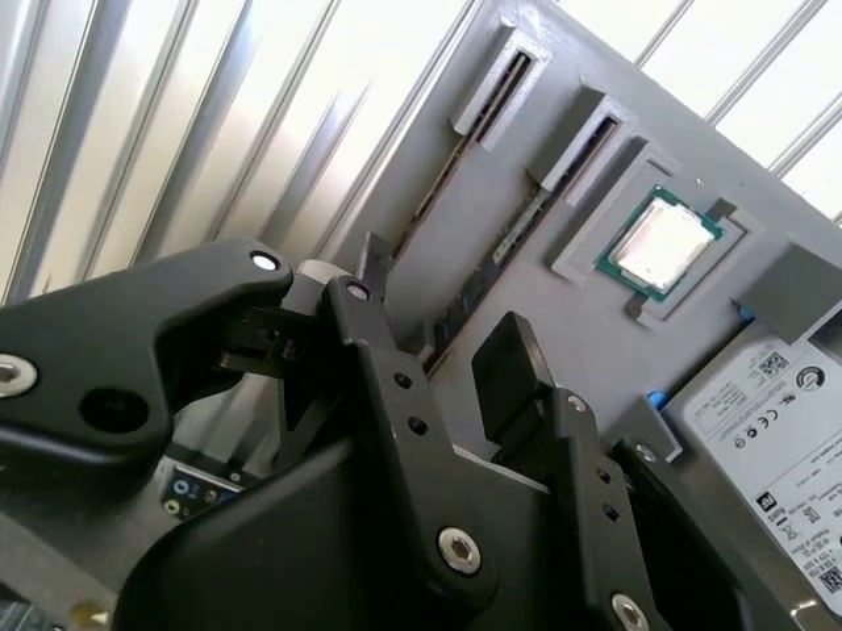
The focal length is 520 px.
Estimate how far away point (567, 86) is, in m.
0.183
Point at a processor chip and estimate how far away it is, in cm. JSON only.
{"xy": [665, 237], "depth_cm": 20.1}
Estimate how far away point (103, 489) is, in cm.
5.7
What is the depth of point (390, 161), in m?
0.197
